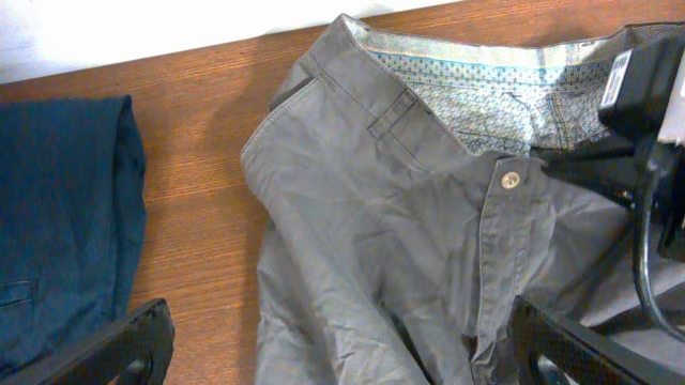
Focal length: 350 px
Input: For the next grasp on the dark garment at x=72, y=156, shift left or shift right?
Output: left
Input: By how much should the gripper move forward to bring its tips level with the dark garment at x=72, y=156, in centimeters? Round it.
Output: 17 centimeters
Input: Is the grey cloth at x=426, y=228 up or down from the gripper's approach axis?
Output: down
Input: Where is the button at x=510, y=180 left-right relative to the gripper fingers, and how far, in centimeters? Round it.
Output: right 14 centimeters
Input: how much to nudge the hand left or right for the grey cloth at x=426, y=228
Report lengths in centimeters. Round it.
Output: right 7 centimeters
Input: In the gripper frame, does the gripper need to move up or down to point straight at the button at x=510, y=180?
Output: down
